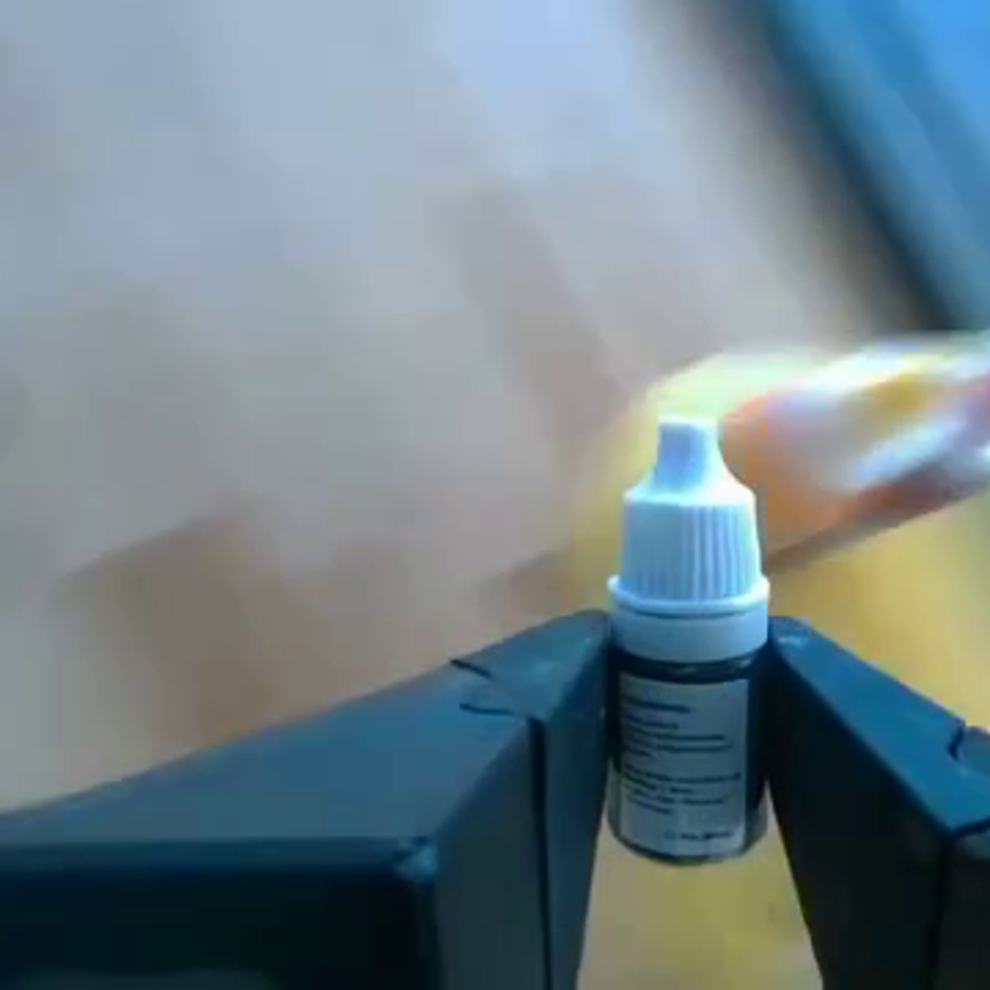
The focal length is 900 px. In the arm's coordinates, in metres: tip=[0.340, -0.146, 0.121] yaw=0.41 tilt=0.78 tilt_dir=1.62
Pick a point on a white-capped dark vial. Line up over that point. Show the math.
White-capped dark vial: pixel (688, 691)
Going straight down, the gripper lands at: (696, 647)
Gap right in the image ≈ -0.007 m
Gap up in the image ≈ -0.007 m
Image right, in the arm's axes = (cos(yaw), sin(yaw)) = (cos(0.41), sin(0.41)) = (0.917, 0.399)
Image up, in the arm's axes = (-sin(yaw), cos(yaw)) = (-0.399, 0.917)
Move = gap right × image right + gap up × image up = -0.007 × (0.917, 0.399) + (-0.007) × (-0.399, 0.917) = (-0.004, -0.009) m
Goal = tip + move = (0.340, -0.146) + (-0.004, -0.009) = (0.336, -0.155) m
Distance to move = √((-0.004)² + (-0.009)²) = 0.010 m
Lined up already (within 0.02 m)? 0.010 < 0.02, so yes
